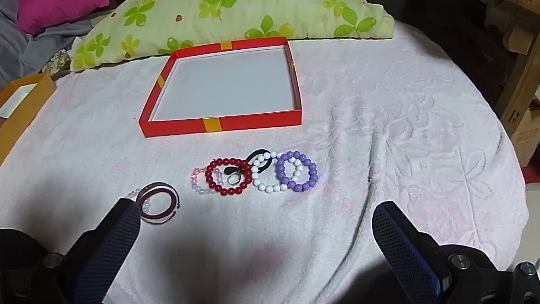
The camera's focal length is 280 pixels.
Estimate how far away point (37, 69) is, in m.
0.686
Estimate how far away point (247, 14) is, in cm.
64.6
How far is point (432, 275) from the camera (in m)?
0.060
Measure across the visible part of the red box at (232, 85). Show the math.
Real size: about 28.1 cm
Opposite edges: (150, 92), (296, 80)
Size in pixels = sqrt((296 - 150)^2 + (92 - 80)^2) = 146 px
